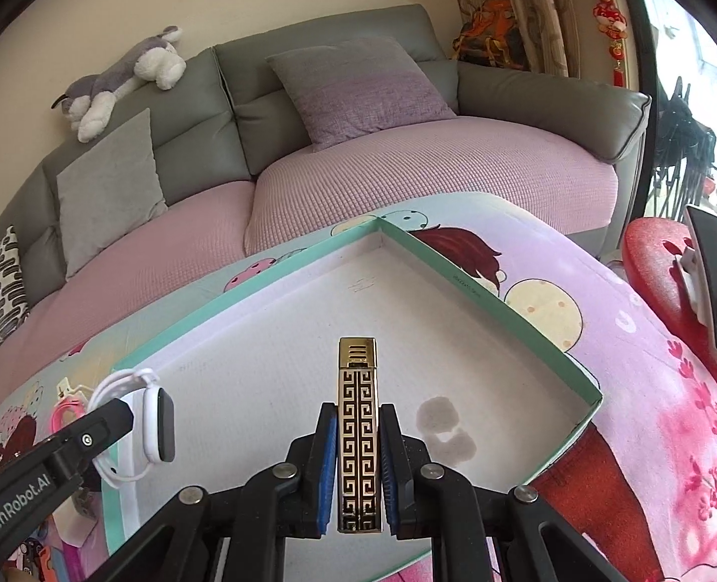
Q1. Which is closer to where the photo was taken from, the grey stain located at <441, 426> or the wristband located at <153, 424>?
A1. The wristband

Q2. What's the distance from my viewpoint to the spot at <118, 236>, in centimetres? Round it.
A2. 64 centimetres

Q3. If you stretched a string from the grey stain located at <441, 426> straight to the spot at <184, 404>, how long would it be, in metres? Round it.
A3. 0.19 metres

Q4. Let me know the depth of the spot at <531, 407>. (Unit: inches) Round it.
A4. 6 inches

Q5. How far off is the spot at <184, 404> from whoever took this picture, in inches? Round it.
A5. 8 inches

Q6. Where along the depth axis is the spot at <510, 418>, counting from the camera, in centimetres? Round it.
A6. 14 centimetres

